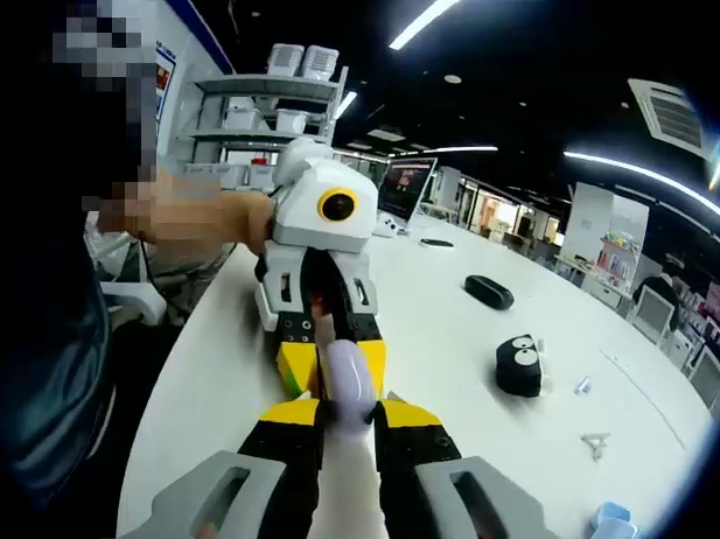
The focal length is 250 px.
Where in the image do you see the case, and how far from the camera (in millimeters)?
(345, 385), 103 millimeters

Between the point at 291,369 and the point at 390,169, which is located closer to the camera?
the point at 291,369

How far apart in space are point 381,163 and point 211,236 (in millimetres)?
5942

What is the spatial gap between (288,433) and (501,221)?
19.827 ft

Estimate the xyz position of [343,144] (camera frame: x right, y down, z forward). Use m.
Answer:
(-0.387, -3.134, 5.568)

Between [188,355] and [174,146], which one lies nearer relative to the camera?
[188,355]

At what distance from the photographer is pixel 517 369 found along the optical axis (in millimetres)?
153

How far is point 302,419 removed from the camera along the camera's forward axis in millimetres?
79

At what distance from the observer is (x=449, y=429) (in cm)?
12.7

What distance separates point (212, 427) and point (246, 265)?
24.5 cm

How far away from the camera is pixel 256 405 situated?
122 mm

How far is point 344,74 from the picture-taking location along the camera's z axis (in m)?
1.632

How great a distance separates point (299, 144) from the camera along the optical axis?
0.167 meters

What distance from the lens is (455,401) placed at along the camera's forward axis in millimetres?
152

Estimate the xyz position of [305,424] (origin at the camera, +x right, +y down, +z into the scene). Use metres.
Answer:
(-0.020, 0.057, 0.076)

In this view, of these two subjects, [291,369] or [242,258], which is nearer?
[291,369]

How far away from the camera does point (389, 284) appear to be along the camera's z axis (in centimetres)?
34.2

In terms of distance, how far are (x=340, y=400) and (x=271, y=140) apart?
2484 mm
